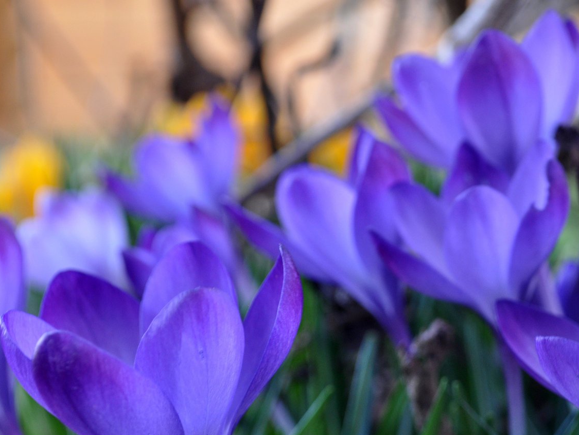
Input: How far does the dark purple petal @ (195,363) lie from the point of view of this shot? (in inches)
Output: 7.9
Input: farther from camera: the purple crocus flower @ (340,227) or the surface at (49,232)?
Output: surface at (49,232)
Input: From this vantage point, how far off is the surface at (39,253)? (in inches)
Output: 14.5
